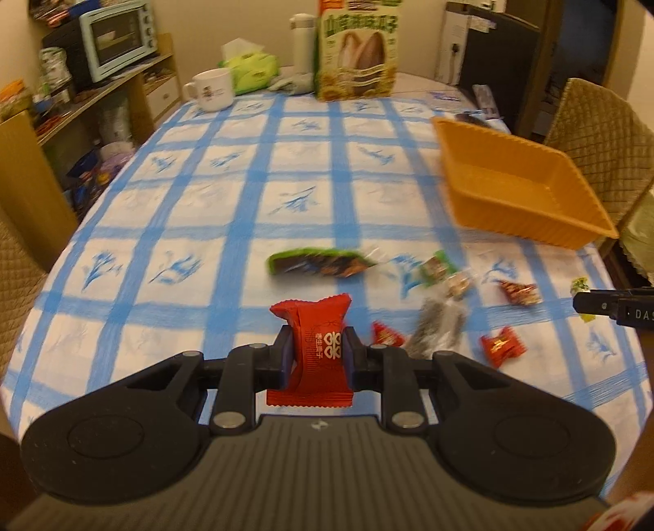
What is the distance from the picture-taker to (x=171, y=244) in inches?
12.85

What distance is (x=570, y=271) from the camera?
0.999 ft

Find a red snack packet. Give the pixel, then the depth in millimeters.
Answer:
(314, 347), 139 millimeters

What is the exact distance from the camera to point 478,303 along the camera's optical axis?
277 millimetres

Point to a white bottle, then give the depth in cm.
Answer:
(301,42), 66.4 cm

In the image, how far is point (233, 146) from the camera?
47.2cm

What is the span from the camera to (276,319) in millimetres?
267

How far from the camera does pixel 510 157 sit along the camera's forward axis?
42.0 centimetres

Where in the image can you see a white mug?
[210, 90]

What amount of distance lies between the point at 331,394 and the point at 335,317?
0.131ft

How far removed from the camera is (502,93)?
86.2 cm

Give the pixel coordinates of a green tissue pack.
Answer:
(249, 71)

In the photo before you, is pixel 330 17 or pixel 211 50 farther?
pixel 211 50

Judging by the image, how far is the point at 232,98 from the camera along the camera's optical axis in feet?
1.94

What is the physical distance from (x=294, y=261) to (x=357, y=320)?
7.8cm

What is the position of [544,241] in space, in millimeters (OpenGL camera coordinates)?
(307, 23, -332)

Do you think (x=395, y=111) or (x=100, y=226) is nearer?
(x=100, y=226)

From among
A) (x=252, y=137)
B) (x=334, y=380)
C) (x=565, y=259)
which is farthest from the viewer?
(x=252, y=137)

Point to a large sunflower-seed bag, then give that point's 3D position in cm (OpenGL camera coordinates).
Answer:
(355, 53), at (7.7, 42.9, -53.2)

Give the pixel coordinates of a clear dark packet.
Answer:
[437,329]

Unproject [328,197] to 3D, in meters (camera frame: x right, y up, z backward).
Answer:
(0.011, 0.077, -0.380)

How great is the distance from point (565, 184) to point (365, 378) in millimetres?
521

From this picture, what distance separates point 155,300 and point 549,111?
11.650ft
